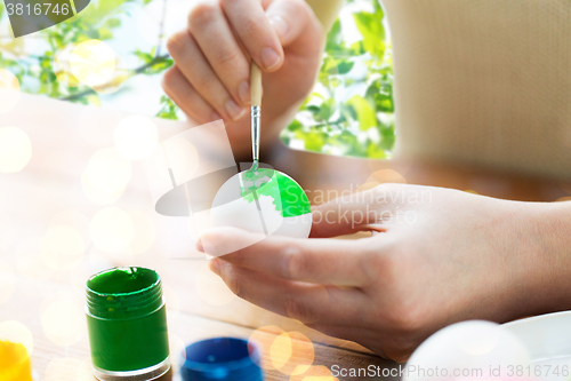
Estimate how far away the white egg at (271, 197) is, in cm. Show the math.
Edge pixels: (212, 202), (311, 217)
Actual span: about 4.7 cm
Span in the image = sqrt((311 - 212)^2 + (217 - 202)^2) = 100 px
Focal length: about 1220 px
Distance from the camera = focal length * actual span / span in the image = 1220 * 4.7 / 100 = 57.3 cm
